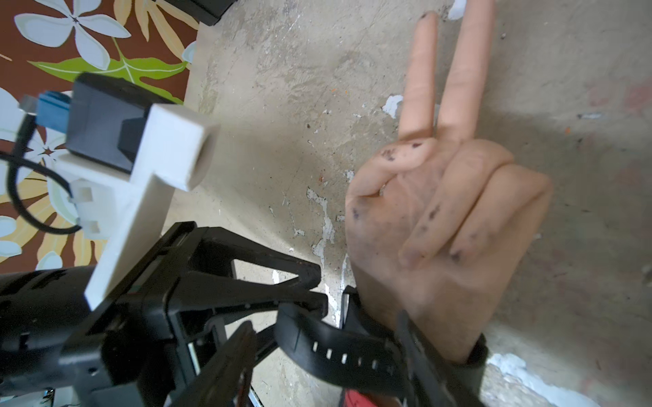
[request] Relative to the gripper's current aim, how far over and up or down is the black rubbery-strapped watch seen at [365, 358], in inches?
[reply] 0.7 in right, 0.4 in down
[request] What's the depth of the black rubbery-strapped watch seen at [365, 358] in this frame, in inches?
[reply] approximately 3.8 in
